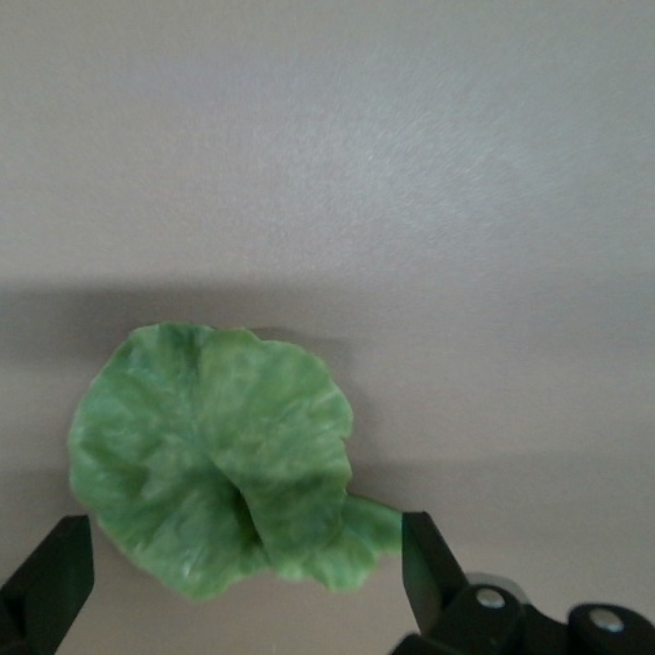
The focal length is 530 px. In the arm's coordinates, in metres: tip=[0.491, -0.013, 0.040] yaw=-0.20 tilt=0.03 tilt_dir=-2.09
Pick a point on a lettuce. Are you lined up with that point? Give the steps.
Lettuce: pixel (213, 457)
Going straight down, the gripper lands at: (253, 477)
Error right in the picture ≈ -0.016 m
Error up in the picture ≈ 0.006 m
Picture right, in the arm's axes = (cos(yaw), sin(yaw)) = (cos(-0.20), sin(-0.20)) = (0.980, -0.199)
Picture up, in the arm's axes = (-sin(yaw), cos(yaw)) = (0.199, 0.980)
Move = error right × picture right + error up × picture up = -0.016 × (0.980, -0.199) + 0.006 × (0.199, 0.980) = (-0.014, 0.009) m
New position = tip + move = (0.491, -0.013) + (-0.014, 0.009) = (0.477, -0.004) m
Length of the move = √((-0.014)² + 0.009²) = 0.017 m
Lined up (within 0.02 m)? 0.017 < 0.02, so yes
